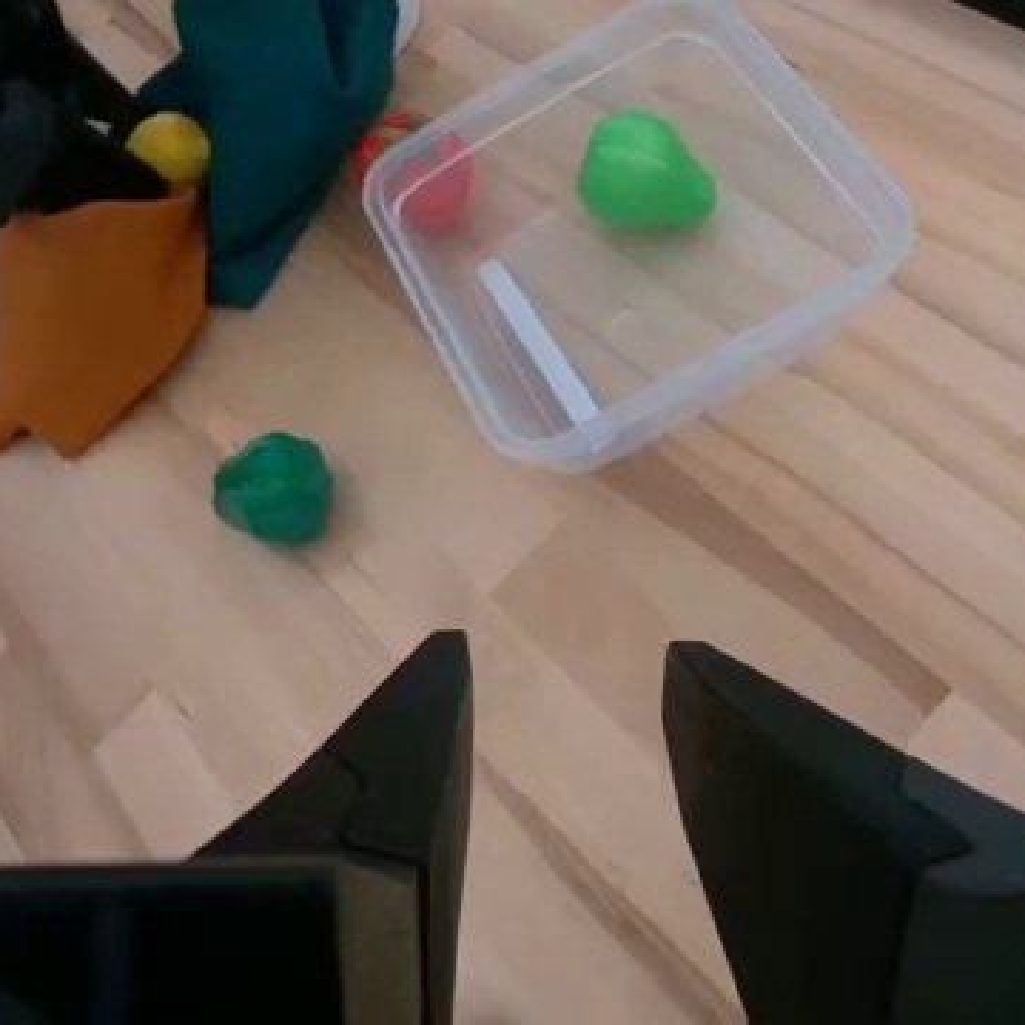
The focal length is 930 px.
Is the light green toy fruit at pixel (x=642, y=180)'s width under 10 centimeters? yes
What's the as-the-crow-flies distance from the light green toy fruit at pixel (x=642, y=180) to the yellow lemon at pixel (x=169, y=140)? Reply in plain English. Close to 26.2 centimeters.
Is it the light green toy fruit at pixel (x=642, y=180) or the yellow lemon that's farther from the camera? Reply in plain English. That's the yellow lemon.
